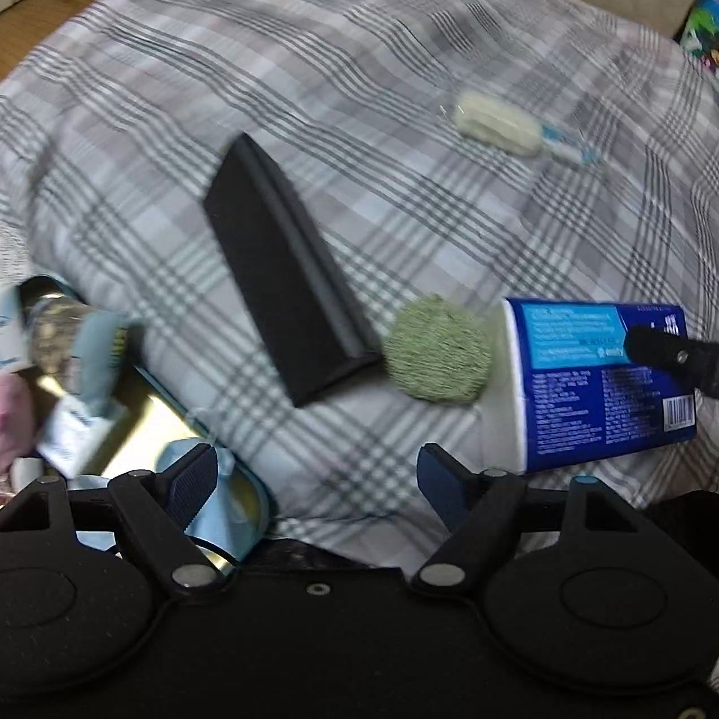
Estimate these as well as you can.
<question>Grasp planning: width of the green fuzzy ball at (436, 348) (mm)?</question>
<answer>Approx. 60 millimetres.</answer>
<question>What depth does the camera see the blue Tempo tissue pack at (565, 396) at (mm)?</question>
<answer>Approx. 198 millimetres.</answer>
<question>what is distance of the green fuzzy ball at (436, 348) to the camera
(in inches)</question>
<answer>Approx. 8.6 inches.</answer>
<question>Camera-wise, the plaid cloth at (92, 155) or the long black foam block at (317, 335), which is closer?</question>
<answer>The long black foam block.</answer>
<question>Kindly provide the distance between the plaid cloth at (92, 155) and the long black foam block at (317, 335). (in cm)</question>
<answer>Approx. 27.4 centimetres.</answer>
